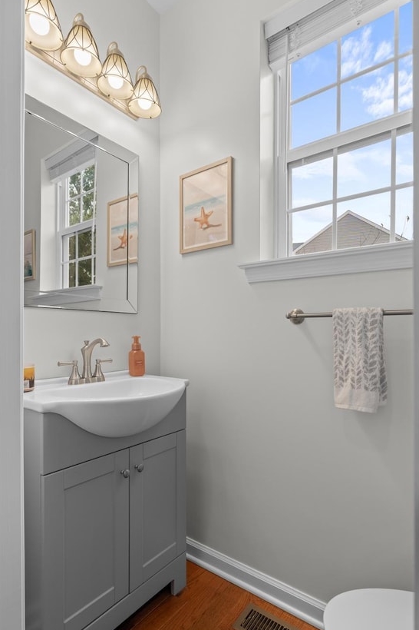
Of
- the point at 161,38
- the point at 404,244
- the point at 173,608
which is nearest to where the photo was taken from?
the point at 404,244

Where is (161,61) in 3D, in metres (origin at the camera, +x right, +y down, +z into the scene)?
(-0.26, -1.37, 2.08)

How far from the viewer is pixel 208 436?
5.82 feet

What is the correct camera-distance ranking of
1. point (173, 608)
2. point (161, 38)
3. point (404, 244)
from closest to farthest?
point (404, 244) < point (173, 608) < point (161, 38)

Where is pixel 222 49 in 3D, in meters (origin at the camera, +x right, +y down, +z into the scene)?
(0.06, -1.24, 1.80)

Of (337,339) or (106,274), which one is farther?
(106,274)

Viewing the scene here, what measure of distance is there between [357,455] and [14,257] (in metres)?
1.26

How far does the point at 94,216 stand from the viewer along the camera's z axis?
171 centimetres

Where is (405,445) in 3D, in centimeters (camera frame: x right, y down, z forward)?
(66, 44, 124)

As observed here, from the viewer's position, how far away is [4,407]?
0.74 metres

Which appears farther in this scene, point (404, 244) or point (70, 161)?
point (70, 161)

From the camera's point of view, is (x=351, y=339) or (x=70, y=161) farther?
(x=70, y=161)

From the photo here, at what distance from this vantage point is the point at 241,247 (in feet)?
5.58

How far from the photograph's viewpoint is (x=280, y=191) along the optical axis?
5.63ft

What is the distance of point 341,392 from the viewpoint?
1.29 m

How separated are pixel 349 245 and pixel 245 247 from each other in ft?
1.44

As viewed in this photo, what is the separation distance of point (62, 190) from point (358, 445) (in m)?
1.55

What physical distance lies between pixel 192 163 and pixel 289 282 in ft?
2.75

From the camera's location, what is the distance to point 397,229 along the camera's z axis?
1.40 meters

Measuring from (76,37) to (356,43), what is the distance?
111cm

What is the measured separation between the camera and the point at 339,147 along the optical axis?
1560mm

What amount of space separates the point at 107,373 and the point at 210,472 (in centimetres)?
68

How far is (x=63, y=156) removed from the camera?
1.60 meters
